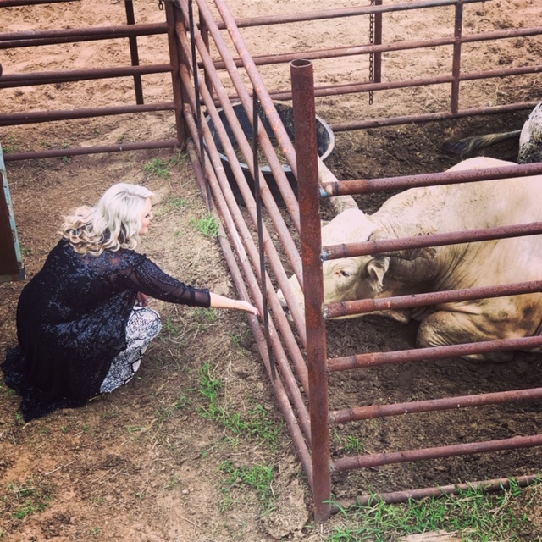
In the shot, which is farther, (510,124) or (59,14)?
(59,14)

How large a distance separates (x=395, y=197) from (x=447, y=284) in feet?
2.07

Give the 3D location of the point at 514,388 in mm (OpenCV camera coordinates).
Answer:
(1331, 641, 4500)

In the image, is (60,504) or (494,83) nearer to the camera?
(60,504)

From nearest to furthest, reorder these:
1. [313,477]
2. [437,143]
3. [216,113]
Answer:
[313,477] < [216,113] < [437,143]

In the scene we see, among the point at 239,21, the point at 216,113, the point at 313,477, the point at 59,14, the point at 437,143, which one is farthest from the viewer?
the point at 59,14

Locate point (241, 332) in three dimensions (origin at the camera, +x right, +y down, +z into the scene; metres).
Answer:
(-0.16, 0.33, 4.38)

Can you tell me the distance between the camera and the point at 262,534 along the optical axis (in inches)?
135

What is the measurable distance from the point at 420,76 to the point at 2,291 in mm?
4615

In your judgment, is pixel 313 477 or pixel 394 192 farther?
pixel 394 192

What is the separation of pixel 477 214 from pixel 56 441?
8.84ft

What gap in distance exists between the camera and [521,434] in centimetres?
395

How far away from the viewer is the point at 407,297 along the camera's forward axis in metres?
3.00

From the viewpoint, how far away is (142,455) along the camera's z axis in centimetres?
378

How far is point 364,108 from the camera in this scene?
23.2ft

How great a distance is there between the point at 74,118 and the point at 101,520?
141 inches

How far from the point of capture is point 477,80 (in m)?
7.62

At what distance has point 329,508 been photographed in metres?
3.45

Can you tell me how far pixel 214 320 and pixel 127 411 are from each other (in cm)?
74

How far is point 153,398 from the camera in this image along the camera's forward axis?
4082 mm

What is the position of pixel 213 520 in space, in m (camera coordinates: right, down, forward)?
(-0.24, 1.06, 3.49)

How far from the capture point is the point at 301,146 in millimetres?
2623

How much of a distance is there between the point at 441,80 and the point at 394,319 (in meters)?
2.31
